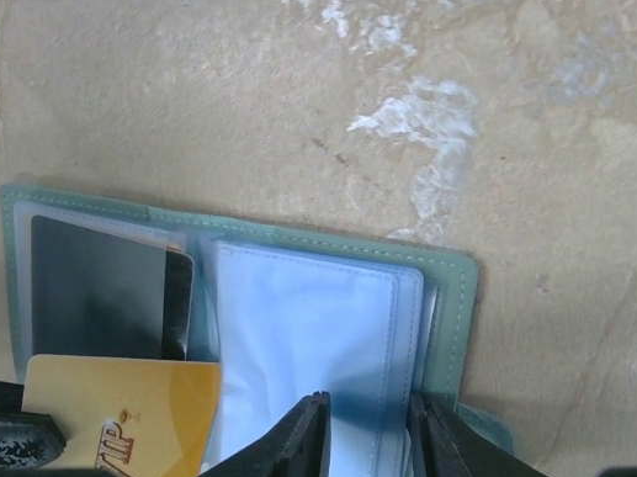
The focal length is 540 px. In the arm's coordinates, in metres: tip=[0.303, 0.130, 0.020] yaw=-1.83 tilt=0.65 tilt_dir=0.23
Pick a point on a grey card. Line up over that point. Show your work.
Grey card: pixel (97, 271)
Going straight down, the gripper lands at: (382, 406)
Error right in the picture ≈ -0.097 m
Error up in the picture ≈ 0.036 m
Picture right, in the arm's axes = (cos(yaw), sin(yaw)) = (cos(-1.83), sin(-1.83)) = (-0.256, -0.967)
Picture up, in the arm's axes = (-sin(yaw), cos(yaw)) = (0.967, -0.256)
Move = error right * picture right + error up * picture up = -0.097 * (-0.256, -0.967) + 0.036 * (0.967, -0.256) = (0.060, 0.085) m
Target = tip + move = (0.303, 0.130) + (0.060, 0.085) = (0.363, 0.215) m
Length of the move = sqrt(0.060^2 + 0.085^2) = 0.104 m
Lined up to begin with (within 0.02 m)? 0.104 >= 0.02, so no
